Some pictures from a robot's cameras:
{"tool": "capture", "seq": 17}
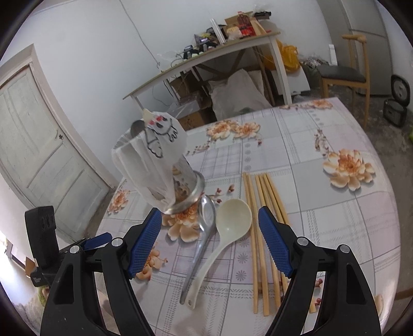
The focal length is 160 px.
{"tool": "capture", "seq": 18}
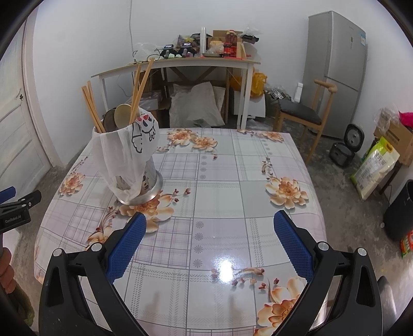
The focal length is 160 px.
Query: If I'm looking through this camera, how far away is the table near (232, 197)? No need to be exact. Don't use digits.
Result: Thirty-three centimetres
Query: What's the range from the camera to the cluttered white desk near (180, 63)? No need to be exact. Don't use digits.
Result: Seventy-eight centimetres
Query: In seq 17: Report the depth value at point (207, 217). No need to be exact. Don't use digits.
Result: Twenty-four centimetres
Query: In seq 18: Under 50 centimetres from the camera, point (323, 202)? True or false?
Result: False
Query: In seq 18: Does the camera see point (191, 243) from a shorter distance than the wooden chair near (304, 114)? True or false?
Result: True
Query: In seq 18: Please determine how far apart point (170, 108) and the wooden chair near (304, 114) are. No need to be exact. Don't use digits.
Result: One hundred eight centimetres
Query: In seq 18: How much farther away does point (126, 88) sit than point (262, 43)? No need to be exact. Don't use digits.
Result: Thirty-six centimetres
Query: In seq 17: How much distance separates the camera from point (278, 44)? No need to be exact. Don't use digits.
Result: One hundred twenty-three centimetres
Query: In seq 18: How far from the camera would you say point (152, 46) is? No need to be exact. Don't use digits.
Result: One hundred three centimetres
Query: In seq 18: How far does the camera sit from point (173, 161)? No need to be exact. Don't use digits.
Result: Forty-one centimetres
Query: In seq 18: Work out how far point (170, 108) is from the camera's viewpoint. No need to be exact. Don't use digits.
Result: One hundred twenty-five centimetres
